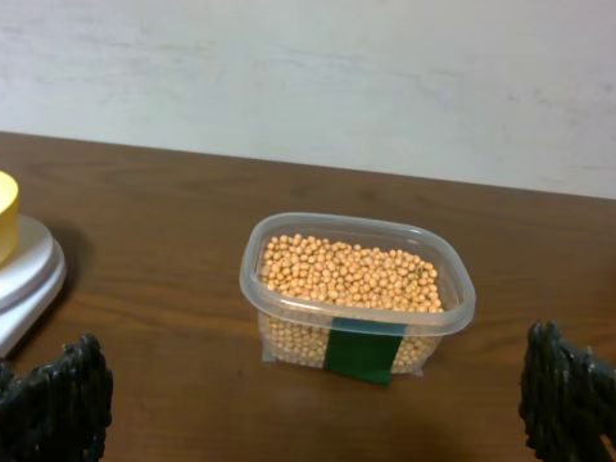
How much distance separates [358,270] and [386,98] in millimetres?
340

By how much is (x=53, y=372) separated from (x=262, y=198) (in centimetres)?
43.9

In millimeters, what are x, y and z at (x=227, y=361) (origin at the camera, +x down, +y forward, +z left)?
(94, 299, 58)

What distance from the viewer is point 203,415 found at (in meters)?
0.261

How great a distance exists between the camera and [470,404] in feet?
0.947

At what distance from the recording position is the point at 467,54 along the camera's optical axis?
21.33 inches

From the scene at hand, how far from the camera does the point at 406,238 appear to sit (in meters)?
0.340

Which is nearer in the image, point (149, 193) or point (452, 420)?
point (452, 420)

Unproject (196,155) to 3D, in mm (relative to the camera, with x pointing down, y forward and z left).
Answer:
(-109, 601, 161)

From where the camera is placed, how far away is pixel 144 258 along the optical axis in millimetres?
389

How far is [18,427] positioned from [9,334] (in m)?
0.254

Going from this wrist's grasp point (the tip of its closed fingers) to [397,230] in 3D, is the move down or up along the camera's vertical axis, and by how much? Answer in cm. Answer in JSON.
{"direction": "up", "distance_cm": 3.5}

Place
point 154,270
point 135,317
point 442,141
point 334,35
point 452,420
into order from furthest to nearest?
point 442,141
point 334,35
point 154,270
point 135,317
point 452,420

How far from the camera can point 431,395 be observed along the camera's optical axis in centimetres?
29.2

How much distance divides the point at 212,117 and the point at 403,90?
0.267 m

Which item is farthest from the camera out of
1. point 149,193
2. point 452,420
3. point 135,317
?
point 149,193

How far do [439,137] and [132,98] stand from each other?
0.434 metres

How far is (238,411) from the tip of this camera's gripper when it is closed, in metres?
0.195

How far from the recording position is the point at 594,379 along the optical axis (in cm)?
7.1

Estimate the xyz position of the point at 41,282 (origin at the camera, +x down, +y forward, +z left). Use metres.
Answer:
(0.038, 0.305, 0.197)

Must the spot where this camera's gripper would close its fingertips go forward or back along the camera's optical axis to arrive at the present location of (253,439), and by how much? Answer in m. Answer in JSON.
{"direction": "forward", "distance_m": 0.156}

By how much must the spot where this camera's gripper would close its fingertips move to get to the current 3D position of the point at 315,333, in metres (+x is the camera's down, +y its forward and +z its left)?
(0.031, 0.171, -0.005)

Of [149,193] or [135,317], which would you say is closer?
[135,317]

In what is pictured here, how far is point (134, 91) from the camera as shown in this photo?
56.4 cm

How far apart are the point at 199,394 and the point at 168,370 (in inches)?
1.19

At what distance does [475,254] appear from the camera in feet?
1.510

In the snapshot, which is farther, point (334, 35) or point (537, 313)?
point (334, 35)
